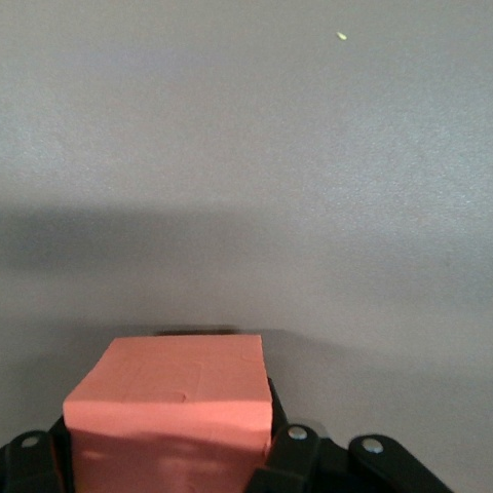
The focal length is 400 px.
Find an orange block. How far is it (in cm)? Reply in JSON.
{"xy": [171, 413], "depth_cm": 11.1}
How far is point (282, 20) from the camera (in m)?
0.171
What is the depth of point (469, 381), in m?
0.178
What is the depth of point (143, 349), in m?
0.151
